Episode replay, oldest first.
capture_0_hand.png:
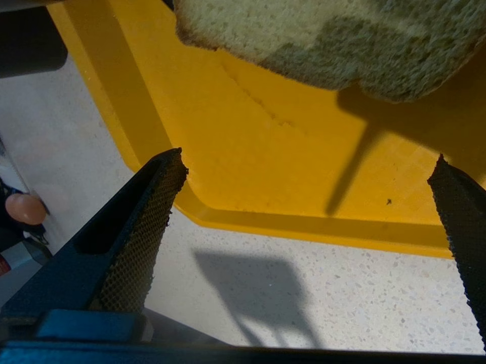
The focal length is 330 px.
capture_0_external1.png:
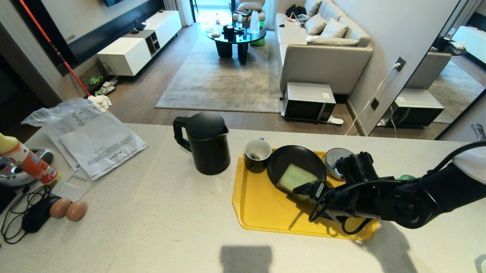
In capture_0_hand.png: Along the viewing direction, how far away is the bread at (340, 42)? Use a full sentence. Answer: The distance from the camera to the bread at (340, 42) is 114 millimetres.
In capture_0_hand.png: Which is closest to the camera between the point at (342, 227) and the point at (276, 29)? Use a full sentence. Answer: The nearer to the camera, of the point at (342, 227) and the point at (276, 29), is the point at (276, 29).
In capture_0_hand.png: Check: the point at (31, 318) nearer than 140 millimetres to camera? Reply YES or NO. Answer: YES
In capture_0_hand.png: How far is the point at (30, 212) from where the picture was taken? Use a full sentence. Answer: The depth at the point at (30, 212) is 611 millimetres.
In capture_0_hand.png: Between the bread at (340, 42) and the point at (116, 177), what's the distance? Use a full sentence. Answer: The bread at (340, 42) and the point at (116, 177) sit about 317 millimetres from each other.
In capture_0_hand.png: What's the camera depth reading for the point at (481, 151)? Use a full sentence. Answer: Seen from the camera, the point at (481, 151) lies at a depth of 131 millimetres.
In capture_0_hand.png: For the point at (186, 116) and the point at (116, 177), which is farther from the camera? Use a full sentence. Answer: From the camera's viewpoint, the farther of the point at (186, 116) and the point at (116, 177) is the point at (116, 177).
